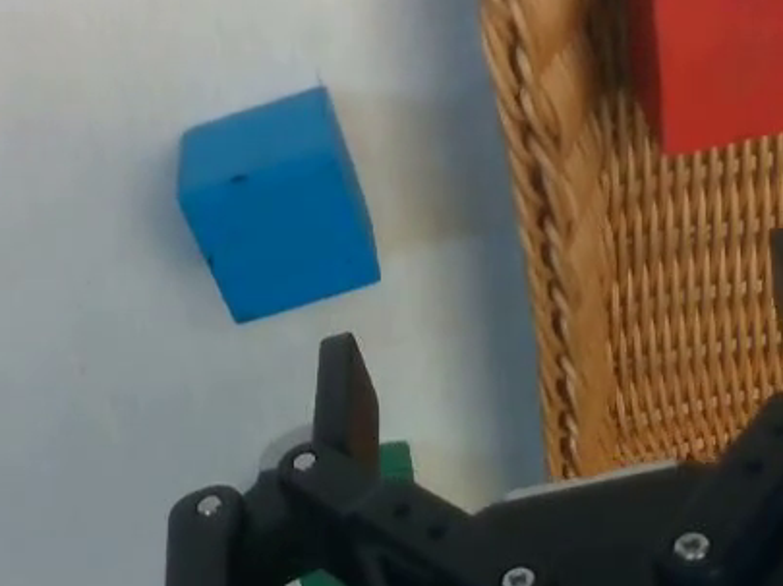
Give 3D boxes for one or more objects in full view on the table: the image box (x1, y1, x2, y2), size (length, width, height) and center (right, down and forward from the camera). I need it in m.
blue cube: [178, 87, 379, 323], [0.052, 0.049, 0.050], [-0.035, -0.030, 0.389] m

